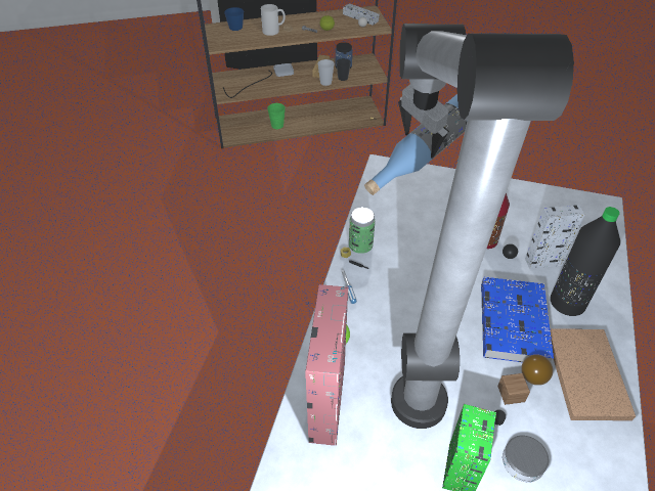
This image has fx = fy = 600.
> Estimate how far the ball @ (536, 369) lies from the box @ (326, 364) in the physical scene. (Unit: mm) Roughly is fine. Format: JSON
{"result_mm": 519}
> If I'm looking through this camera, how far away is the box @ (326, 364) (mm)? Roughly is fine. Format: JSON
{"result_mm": 1039}
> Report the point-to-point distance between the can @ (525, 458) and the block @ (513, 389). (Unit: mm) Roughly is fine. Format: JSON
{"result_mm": 147}
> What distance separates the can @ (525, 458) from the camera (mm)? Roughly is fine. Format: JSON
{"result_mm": 1181}
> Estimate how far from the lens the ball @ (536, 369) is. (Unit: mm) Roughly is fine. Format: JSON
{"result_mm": 1289}
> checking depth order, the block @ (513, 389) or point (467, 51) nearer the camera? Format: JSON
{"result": "point (467, 51)"}
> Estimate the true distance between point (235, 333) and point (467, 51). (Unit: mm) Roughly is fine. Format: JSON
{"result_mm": 1810}
